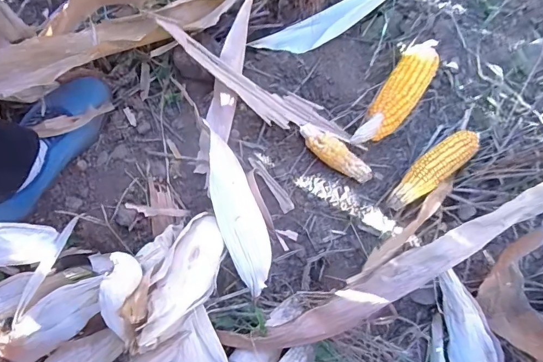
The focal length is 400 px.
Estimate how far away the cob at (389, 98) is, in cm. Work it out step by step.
Edges: (433, 39), (369, 141)
Real size: about 16.6 cm
Apparent size = sqrt((433 - 369)^2 + (141 - 39)^2) = 120 px
Distance = focal length * real size / apparent size = 400 * 16.6 / 120 = 55.3 cm
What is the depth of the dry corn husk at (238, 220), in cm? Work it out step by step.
Edges: (207, 127), (265, 286)
Real size: about 22.2 cm
Apparent size = sqrt((265 - 207)^2 + (286 - 127)^2) = 169 px
Distance = focal length * real size / apparent size = 400 * 22.2 / 169 = 52.5 cm
